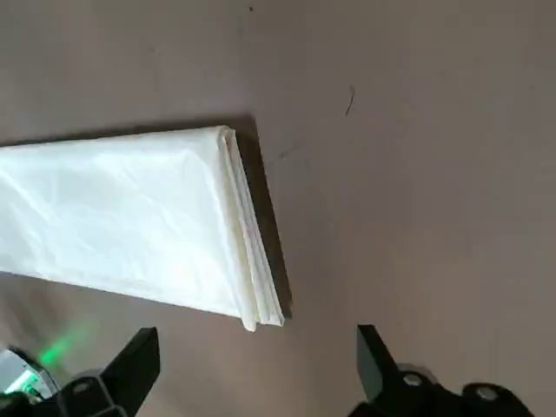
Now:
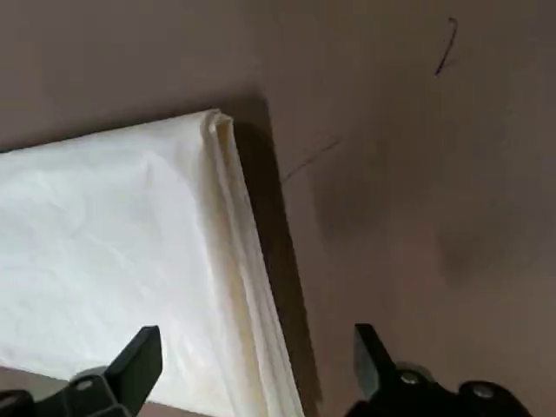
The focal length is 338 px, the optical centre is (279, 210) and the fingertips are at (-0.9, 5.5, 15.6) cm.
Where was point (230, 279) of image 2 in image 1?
[234, 224]
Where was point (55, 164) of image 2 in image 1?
[125, 150]
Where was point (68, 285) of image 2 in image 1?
[129, 229]
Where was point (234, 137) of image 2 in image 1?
[236, 142]
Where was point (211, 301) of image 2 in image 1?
[222, 239]
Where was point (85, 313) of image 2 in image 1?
[140, 248]
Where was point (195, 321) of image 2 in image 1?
[212, 252]
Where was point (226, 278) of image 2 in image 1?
[231, 224]
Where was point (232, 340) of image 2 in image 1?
[235, 262]
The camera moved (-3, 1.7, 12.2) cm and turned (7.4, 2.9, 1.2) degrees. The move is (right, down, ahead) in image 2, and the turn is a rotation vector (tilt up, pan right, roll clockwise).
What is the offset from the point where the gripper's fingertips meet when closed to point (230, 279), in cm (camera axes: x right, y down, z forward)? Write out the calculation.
In image 1: (234, 224)
Lens distortion: small, but there's too little parallax to triangulate reliably
Depth by eye: about 18.9 cm
Right of the camera = (x - centre x) * depth / focal length = (230 - 279) * 18.9 / 338 = -2.7 cm
Down from the camera = (y - centre y) * depth / focal length = (279 - 210) * 18.9 / 338 = 3.9 cm
Offset = (right, down, depth) - fingertips = (-2.7, 3.9, 18.9) - (-0.9, 5.5, 15.6) = (-1.8, -1.6, 3.3) cm
Is that point where the fingertips would close? no
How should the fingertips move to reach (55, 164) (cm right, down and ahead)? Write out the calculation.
In image 1: (125, 150)
Lens distortion: small
Corrected for the turn = (125, 150) rotated by (-7.4, -2.9, -1.2) degrees = (105, 197)
Disparity in x = 105 - 55 = 50 px
Pixels from centre = 105 - 279 = -174 px
Depth = (focal length * move right - pixels from centre * move ahead) / disparity = (338 * (-3) - (-174) * 12.2) / 50 = (-1014 - (-2122.8)) / 50 = 1108.8 / 50 = 22.2 cm
Right of the camera: about -14.9 cm
Down from the camera: about -3.0 cm
Offset = (right, down, depth) - fingertips = (-14.9, -3.0, 22.2) - (-0.9, 5.5, 15.6) = (-14.0, -8.5, 6.6) cm
Is that point where the fingertips would close? no
